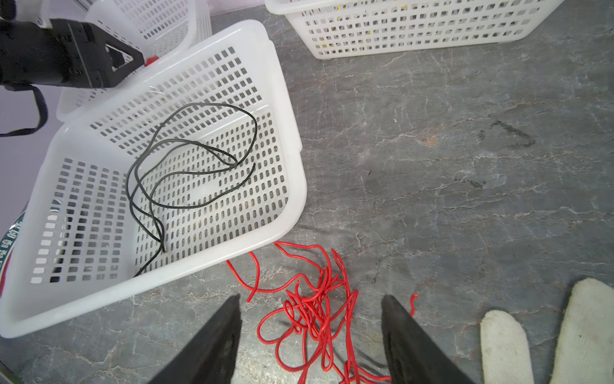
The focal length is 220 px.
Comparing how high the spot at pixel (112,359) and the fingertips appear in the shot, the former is lower.
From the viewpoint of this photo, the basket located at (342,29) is 280 mm away.
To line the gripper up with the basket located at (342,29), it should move 45 mm right and 129 mm up.
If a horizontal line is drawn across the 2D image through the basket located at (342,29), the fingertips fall below it.
